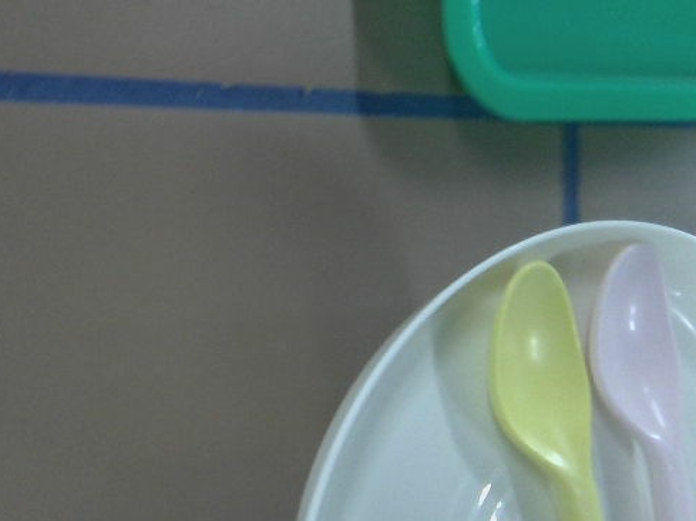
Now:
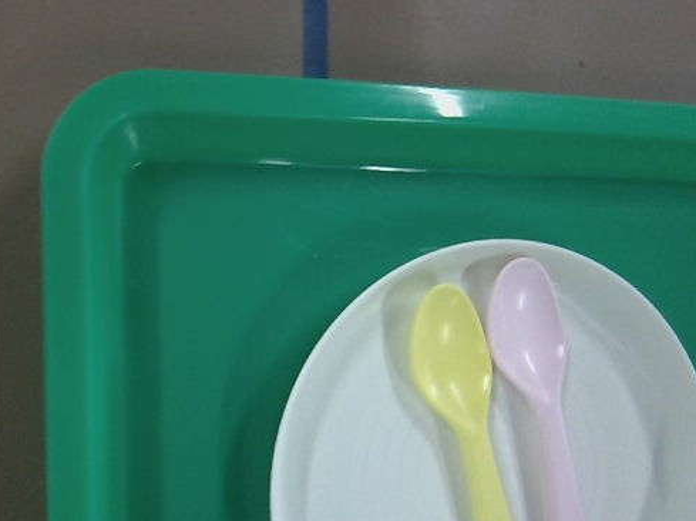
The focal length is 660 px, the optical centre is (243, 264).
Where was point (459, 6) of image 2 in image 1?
out of view
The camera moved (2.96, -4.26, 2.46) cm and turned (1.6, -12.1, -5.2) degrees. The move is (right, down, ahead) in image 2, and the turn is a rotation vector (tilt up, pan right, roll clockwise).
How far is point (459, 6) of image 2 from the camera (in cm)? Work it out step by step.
In image 1: out of view, so can't triangulate
Estimated depth ≈ 26.8 cm
